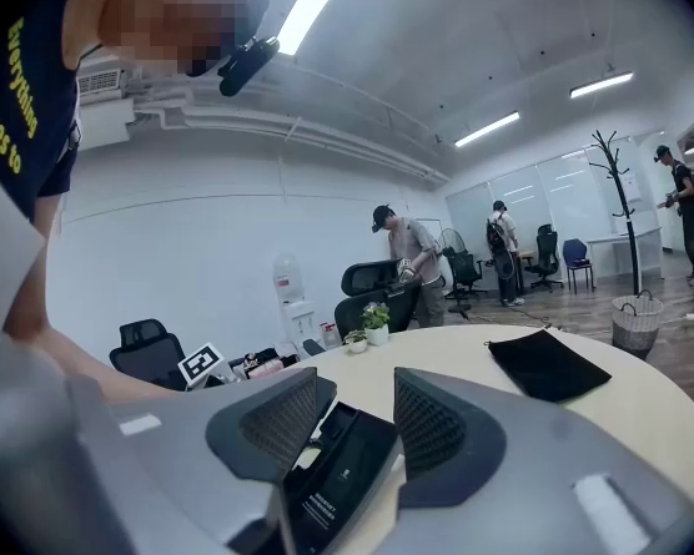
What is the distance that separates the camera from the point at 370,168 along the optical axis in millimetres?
3070

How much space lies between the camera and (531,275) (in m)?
2.679

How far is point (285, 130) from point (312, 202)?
93.6cm

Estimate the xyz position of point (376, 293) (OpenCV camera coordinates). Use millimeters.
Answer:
(119, 66, 756)

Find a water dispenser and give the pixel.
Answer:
(290, 288)

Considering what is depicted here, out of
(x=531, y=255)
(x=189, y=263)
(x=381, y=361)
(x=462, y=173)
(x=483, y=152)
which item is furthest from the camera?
(x=462, y=173)

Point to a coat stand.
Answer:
(622,191)

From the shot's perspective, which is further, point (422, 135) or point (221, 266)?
point (422, 135)

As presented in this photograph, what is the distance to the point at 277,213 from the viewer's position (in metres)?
2.099

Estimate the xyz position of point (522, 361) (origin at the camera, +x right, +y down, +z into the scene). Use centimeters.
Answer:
(37.0, 17.9, 29.0)

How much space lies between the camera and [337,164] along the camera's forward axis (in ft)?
8.805

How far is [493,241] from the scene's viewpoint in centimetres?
238.3

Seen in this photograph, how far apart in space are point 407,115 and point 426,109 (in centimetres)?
128.2

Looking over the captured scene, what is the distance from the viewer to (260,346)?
1.835 meters

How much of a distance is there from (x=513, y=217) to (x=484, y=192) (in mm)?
823

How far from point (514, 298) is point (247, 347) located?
3631 millimetres

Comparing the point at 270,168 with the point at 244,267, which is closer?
the point at 244,267

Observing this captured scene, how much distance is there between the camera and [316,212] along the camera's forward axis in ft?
7.813

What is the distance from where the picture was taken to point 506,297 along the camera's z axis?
241.7cm
